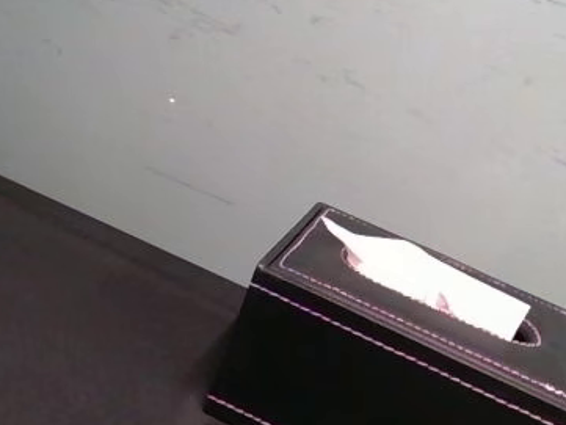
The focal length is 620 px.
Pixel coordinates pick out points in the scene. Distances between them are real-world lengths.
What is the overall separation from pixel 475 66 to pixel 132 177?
41.3 cm

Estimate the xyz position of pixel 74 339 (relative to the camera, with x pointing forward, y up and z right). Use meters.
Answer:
(0.346, -0.073, -0.121)

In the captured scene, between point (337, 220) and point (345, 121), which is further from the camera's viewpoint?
point (345, 121)

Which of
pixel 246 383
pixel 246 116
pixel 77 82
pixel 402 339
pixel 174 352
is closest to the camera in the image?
pixel 402 339

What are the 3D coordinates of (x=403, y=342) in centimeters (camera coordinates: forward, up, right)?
(28.3, -6.0, 5.5)

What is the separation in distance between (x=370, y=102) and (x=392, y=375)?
16.83 inches

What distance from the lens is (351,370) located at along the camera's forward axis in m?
0.29

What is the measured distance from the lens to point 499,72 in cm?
62.8

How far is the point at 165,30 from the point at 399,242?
0.46 metres

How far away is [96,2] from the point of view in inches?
28.51

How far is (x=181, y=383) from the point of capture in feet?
1.13

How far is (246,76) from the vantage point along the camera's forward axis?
699 mm

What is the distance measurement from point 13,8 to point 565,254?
693 millimetres

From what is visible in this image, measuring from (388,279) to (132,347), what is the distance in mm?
154

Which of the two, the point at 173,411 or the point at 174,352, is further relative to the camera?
the point at 174,352

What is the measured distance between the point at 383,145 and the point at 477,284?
14.41 inches

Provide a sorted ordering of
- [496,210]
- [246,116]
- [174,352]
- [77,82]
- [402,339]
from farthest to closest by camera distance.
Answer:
[77,82] > [246,116] > [496,210] > [174,352] > [402,339]

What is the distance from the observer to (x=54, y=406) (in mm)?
294

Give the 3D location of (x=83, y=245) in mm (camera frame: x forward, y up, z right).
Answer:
(446, -24, -146)

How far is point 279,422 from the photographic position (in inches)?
12.44

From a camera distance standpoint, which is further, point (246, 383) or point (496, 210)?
point (496, 210)

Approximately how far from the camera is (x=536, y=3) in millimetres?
605

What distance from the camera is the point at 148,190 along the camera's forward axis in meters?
0.77
